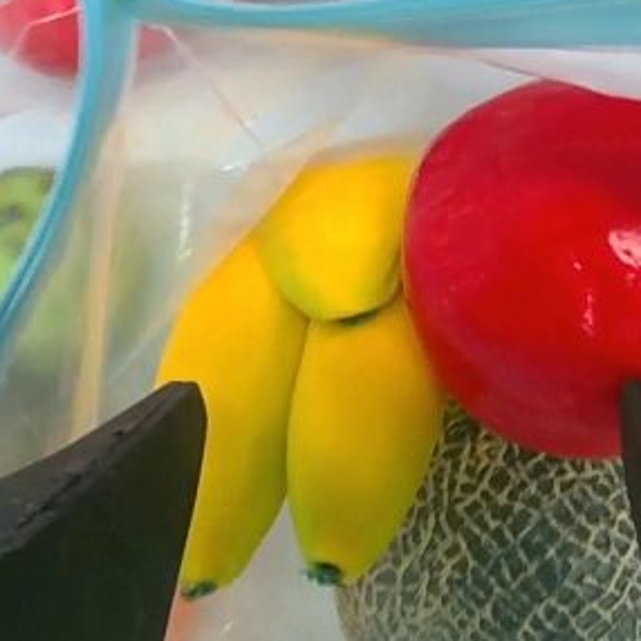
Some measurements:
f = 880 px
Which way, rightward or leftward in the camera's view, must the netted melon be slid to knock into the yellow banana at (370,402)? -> leftward
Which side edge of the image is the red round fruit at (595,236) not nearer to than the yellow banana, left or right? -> left
